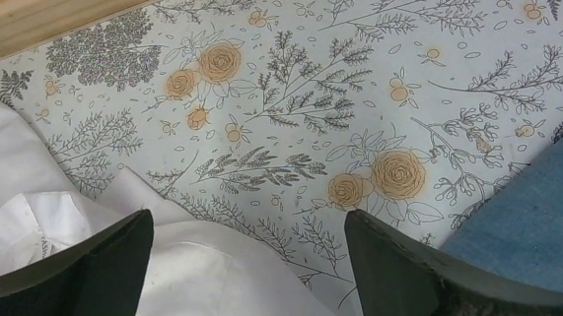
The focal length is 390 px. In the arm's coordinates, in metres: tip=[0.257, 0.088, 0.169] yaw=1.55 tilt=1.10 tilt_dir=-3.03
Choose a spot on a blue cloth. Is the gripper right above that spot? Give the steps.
Blue cloth: at (511, 238)
Spot straight below the gripper: (301, 237)
Offset right in the picture ≈ 0.141 m
Offset up in the picture ≈ -0.003 m
Picture right, in the arm's axes = (cos(yaw), sin(yaw)) = (cos(1.55), sin(1.55)) = (0.021, 1.000)
Picture up, in the arm's axes = (-sin(yaw), cos(yaw)) = (-1.000, 0.021)
Move = offset right · picture right + offset up · picture up = 0.141 · (0.021, 1.000) + (-0.003) · (-1.000, 0.021) = (0.006, 0.141) m
Goal = tip + move = (0.257, 0.088) + (0.006, 0.141) = (0.263, 0.229) m
Length of the move = √(0.006² + 0.141²) = 0.141 m
Lined up (within 0.02 m)? 0.141 ≥ 0.02, so no
